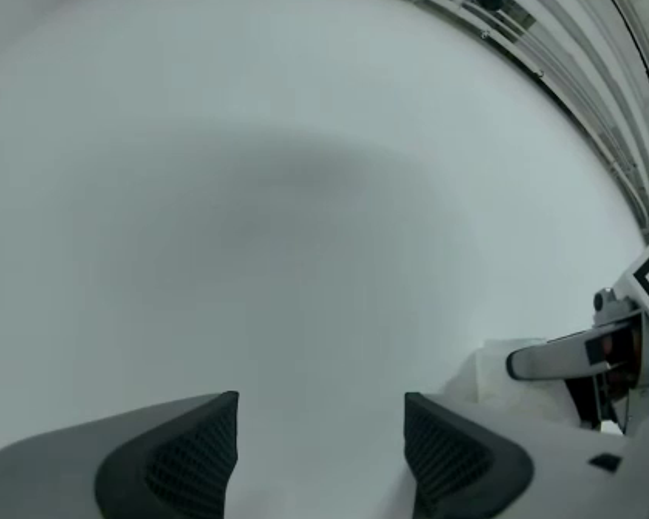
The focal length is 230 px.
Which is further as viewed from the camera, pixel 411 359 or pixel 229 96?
pixel 229 96

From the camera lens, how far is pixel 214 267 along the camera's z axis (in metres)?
0.163

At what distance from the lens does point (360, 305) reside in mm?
183

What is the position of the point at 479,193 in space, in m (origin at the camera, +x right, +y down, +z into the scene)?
(0.203, -0.090, 0.273)

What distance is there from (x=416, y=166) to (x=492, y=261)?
0.144m

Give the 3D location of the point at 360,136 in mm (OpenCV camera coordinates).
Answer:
(41, -140, 250)

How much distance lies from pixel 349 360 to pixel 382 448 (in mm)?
80

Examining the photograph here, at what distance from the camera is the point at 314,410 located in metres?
0.148

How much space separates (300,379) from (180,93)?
314mm

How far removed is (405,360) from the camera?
17.8 cm

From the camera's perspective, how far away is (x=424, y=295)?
203mm

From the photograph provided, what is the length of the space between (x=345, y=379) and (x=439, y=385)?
0.303ft

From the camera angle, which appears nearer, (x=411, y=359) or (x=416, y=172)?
(x=411, y=359)

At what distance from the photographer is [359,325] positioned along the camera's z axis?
0.177m

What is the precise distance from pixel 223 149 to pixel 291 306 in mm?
157

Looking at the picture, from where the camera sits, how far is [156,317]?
140 mm

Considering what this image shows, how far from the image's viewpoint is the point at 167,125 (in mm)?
192

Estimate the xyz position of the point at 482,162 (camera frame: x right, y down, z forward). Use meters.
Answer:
(0.231, -0.146, 0.297)

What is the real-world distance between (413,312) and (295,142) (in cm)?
19.6

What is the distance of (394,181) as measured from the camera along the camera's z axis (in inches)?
9.43

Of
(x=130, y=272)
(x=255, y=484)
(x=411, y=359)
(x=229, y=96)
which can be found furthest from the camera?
(x=229, y=96)

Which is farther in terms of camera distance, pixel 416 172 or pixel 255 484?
pixel 416 172

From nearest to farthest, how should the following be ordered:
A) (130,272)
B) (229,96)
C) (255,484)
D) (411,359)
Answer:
(255,484), (130,272), (411,359), (229,96)
